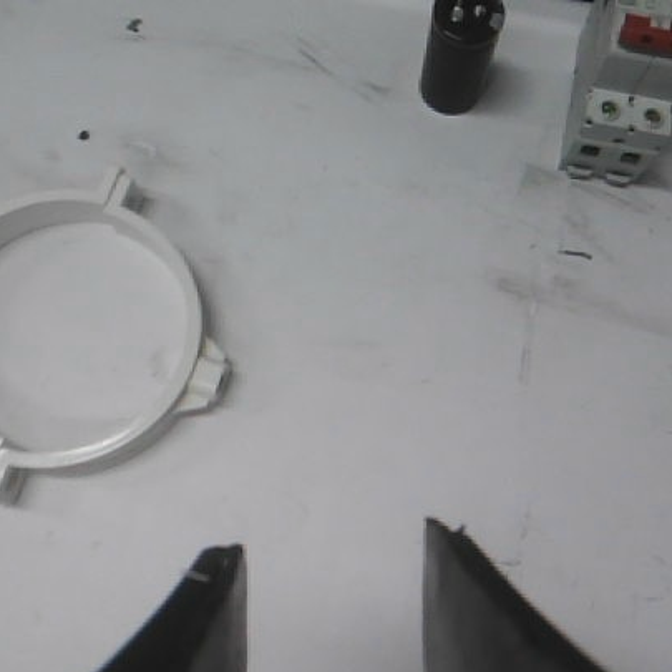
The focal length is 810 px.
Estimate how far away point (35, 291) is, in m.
0.366
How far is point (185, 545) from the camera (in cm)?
33.4
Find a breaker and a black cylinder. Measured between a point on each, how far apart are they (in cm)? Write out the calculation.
Breaker: at (639, 45), depth ≈ 31.8 cm
Black cylinder: at (470, 50), depth ≈ 34.9 cm
Offset in the image plane ≈ 6.1 cm
Depth offset = 34.9 - 31.8 = 3.1 cm
Straight-line distance = √(offset in the image plane² + depth offset²) = √(6.1² + 3.1²) = 6.8 cm
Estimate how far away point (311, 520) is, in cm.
33.7
